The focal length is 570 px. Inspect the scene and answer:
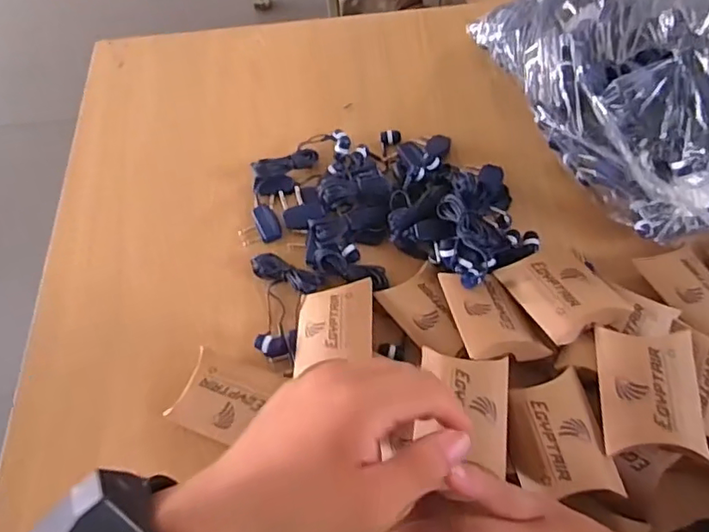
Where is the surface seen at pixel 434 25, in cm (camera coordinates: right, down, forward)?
(8.4, -25.1, 59.3)

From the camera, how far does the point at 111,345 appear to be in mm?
416

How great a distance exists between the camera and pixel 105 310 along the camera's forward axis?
430mm

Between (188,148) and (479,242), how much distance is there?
0.29m

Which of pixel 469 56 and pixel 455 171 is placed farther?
pixel 469 56

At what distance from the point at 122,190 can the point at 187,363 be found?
0.18 metres

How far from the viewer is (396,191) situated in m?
0.45

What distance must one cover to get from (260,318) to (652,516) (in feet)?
0.94

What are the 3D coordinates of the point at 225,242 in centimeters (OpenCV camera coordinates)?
(-10.6, -1.9, 46.2)

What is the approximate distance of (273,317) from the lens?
0.43 m

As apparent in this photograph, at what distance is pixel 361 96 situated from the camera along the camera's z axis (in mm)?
549

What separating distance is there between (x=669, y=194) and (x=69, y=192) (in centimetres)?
47.8

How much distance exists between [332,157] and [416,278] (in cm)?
14.4

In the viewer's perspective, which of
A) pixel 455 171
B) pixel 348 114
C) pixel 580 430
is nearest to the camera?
pixel 580 430

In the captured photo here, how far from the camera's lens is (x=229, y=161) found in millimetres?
515

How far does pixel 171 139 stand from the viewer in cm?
53.7

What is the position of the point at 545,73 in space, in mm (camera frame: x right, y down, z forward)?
(147, -148, 436)

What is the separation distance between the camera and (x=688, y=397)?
33.5cm

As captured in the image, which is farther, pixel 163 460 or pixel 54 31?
pixel 54 31

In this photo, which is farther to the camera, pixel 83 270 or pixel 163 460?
pixel 83 270

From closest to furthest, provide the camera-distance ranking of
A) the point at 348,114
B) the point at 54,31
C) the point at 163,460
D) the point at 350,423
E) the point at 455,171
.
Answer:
the point at 350,423 → the point at 163,460 → the point at 455,171 → the point at 348,114 → the point at 54,31

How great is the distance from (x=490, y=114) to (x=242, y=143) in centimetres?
23.5

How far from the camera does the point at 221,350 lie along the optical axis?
0.41 meters
